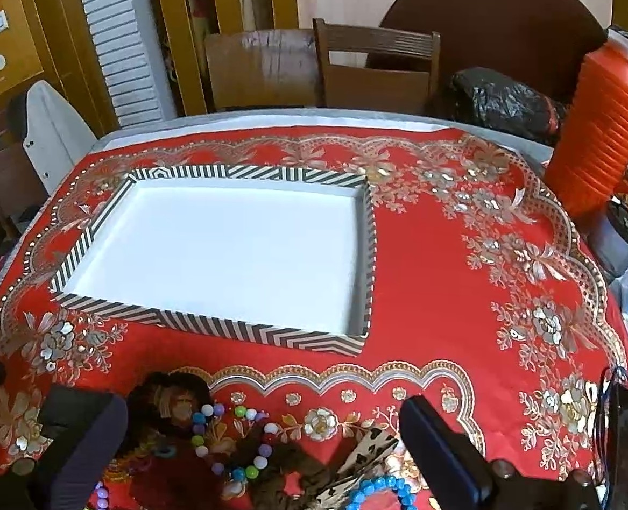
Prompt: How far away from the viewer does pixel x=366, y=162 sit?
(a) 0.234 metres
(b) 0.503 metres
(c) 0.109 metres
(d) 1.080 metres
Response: b

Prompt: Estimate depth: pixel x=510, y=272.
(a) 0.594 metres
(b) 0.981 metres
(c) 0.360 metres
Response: c

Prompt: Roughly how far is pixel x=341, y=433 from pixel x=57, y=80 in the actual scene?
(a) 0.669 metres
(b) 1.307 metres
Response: b

